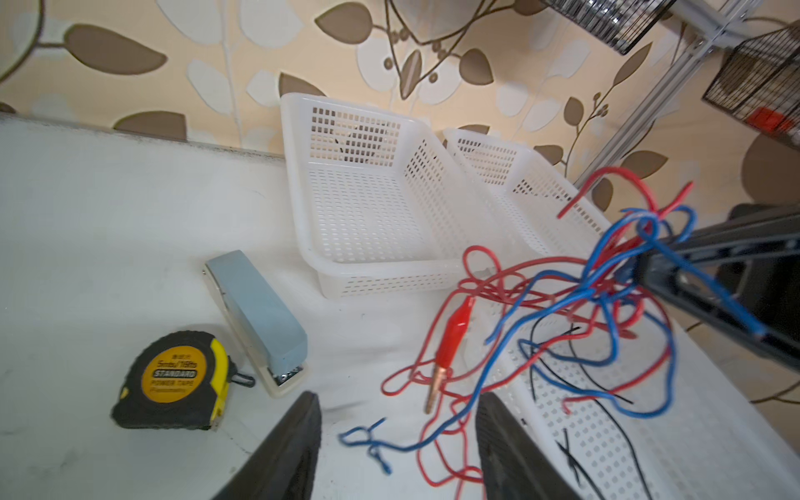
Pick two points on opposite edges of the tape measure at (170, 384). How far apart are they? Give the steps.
Actual size ≈ 7.9 cm
Edges: (140, 354), (211, 426)
Apparent size = √((211 − 140)² + (426 − 354)²) = 101 px
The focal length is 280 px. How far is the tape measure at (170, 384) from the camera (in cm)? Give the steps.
Depth = focal length × actual size / apparent size = 280 × 7.9 / 101 = 21.9 cm
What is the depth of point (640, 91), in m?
0.645
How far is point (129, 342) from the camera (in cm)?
25.5
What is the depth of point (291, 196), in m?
0.293
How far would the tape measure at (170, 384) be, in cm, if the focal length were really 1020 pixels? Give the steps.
Depth = focal length × actual size / apparent size = 1020 × 7.9 / 101 = 79.8 cm
